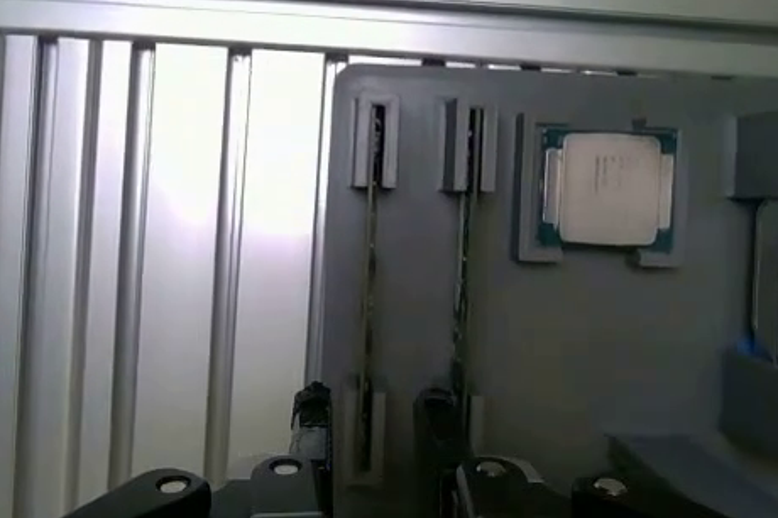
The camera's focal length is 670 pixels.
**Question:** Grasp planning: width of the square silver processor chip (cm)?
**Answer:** It's about 4.9 centimetres across.

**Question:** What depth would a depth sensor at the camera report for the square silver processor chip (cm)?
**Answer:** About 24.9 centimetres.

